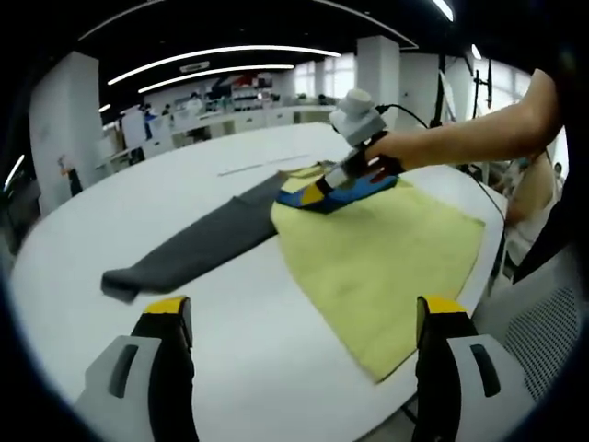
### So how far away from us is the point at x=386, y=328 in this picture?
The point at x=386, y=328 sits about 15.7 cm away.

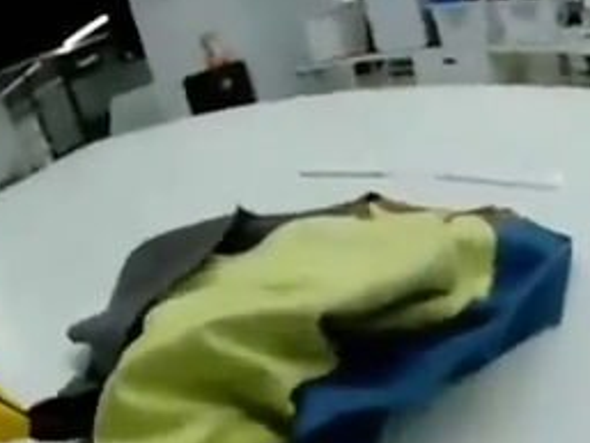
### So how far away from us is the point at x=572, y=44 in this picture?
The point at x=572, y=44 sits about 195.9 cm away.

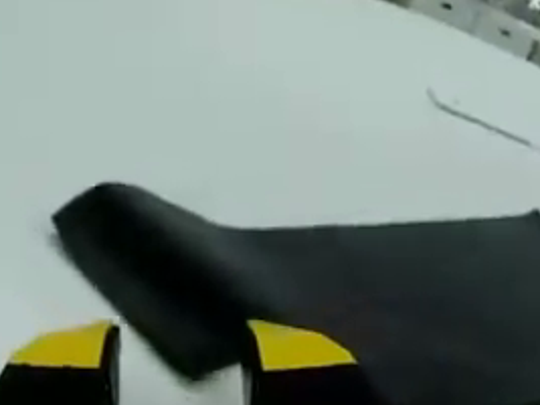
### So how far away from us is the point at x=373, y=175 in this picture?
The point at x=373, y=175 sits about 26.3 cm away.

